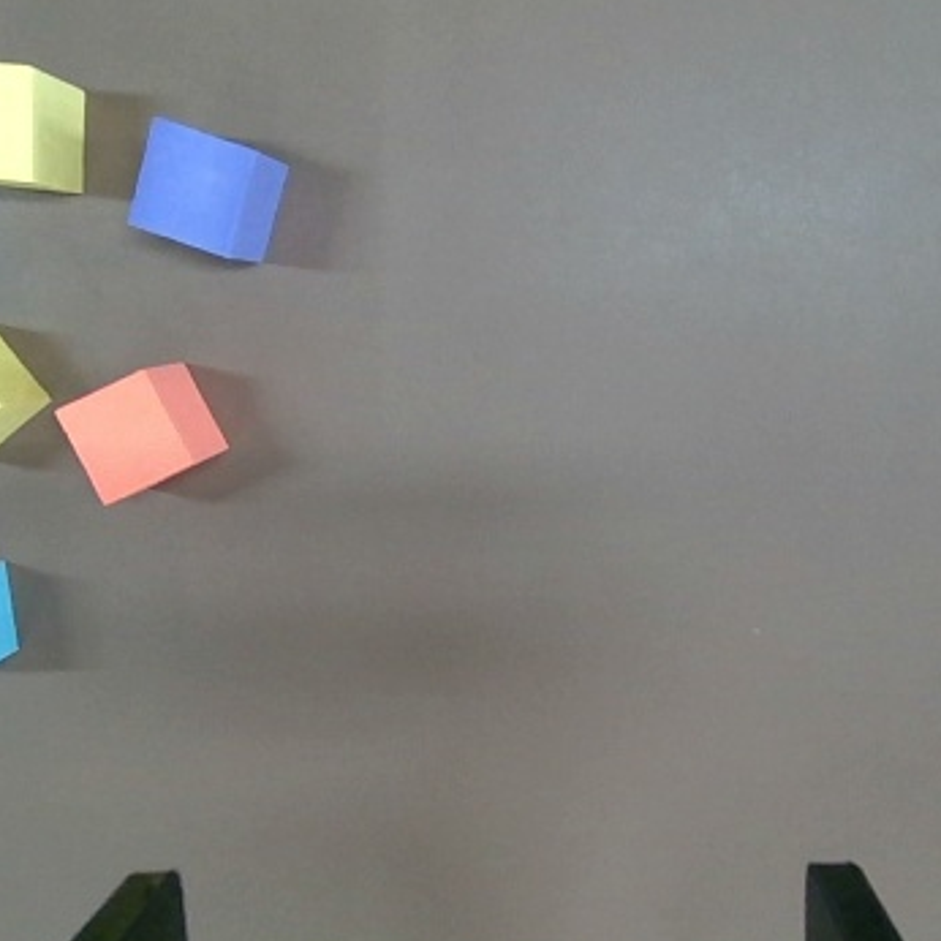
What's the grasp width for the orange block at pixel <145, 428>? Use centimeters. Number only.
7.8

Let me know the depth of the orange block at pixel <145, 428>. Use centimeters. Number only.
59.1

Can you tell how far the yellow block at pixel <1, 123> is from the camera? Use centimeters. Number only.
56.3

